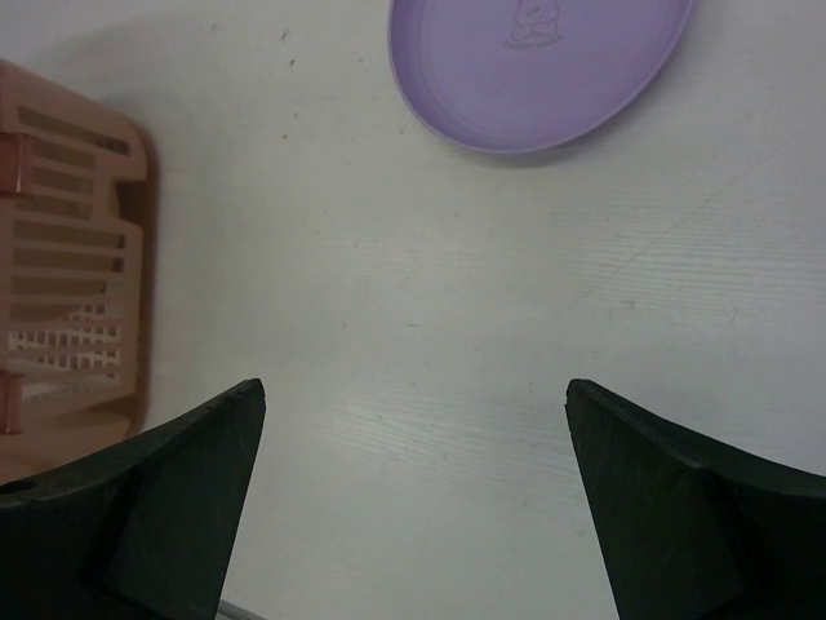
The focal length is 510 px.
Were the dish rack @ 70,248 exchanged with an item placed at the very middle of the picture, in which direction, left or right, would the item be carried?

Left.

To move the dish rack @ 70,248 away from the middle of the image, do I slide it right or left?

Left.

